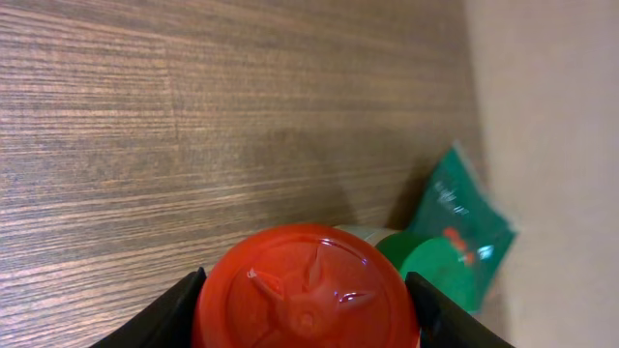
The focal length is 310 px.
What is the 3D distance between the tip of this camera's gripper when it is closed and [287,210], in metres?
0.119

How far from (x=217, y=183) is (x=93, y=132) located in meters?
0.068

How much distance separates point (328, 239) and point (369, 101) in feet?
0.642

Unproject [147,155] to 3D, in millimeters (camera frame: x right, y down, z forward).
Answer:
(-87, -10, 170)

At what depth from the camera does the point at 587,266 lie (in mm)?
283

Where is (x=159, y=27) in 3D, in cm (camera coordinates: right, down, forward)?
(-8.4, -8.3, 17.7)

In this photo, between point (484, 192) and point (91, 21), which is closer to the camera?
point (91, 21)

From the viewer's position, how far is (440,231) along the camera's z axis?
0.895ft

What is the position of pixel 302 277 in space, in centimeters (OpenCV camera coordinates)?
(-0.1, 2.6, 7.9)

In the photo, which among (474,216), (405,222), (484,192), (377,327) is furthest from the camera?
(484,192)

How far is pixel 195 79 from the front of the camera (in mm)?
186

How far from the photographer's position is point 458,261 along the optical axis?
0.175 meters

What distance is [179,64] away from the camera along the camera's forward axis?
18.2 cm

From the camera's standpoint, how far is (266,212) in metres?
0.205

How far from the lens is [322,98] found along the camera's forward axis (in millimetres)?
234

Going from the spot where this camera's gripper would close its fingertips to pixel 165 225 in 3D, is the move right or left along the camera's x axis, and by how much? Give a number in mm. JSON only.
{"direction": "left", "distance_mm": 77}

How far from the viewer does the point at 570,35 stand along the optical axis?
0.898 feet

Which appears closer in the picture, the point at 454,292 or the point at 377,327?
the point at 377,327

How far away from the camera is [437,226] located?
0.894 ft

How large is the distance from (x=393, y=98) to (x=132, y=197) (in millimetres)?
215

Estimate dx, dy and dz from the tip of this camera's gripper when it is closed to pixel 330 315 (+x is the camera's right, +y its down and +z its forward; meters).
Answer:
(0.006, -0.001, -0.020)

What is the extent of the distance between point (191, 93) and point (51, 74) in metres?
0.065

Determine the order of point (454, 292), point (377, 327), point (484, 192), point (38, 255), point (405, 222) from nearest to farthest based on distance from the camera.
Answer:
point (377, 327), point (38, 255), point (454, 292), point (405, 222), point (484, 192)

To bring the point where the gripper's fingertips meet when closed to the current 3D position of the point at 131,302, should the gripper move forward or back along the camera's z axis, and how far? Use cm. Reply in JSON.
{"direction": "forward", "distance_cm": 6.7}

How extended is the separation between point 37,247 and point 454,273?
209 millimetres

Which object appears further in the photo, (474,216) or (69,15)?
(474,216)

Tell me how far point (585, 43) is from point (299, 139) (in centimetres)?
26.3
